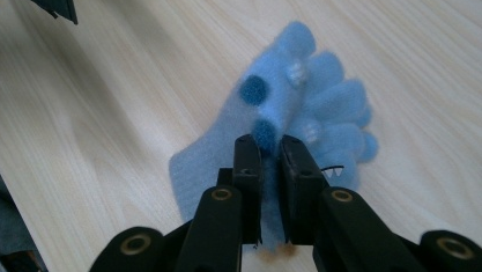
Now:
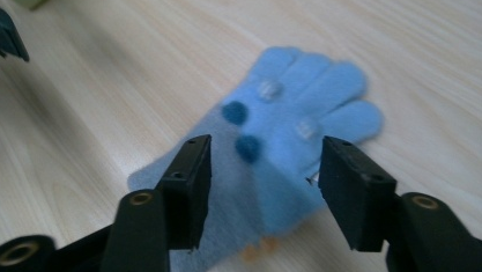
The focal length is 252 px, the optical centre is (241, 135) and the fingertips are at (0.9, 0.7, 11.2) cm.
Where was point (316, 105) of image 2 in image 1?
[324, 114]
